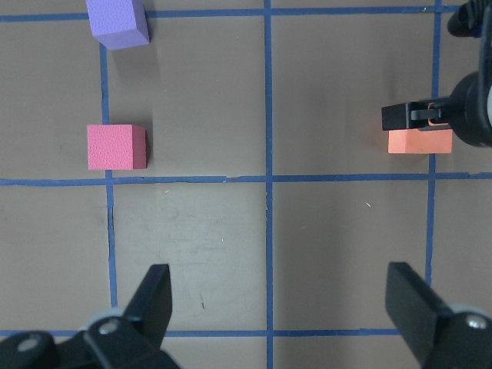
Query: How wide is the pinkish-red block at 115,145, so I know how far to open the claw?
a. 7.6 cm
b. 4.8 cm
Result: a.
